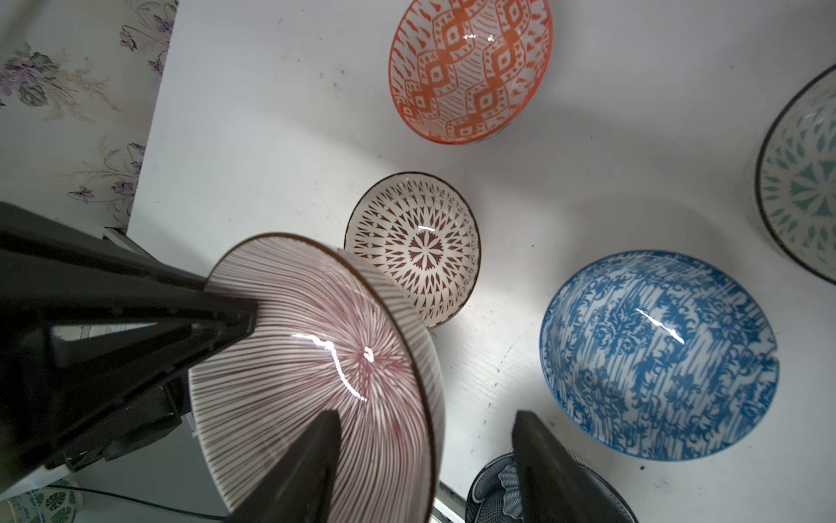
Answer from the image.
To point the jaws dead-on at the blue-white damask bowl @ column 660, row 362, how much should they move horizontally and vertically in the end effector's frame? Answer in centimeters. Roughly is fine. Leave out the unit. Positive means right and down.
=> 17, 7
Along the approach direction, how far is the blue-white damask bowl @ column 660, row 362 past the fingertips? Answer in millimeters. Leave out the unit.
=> 95
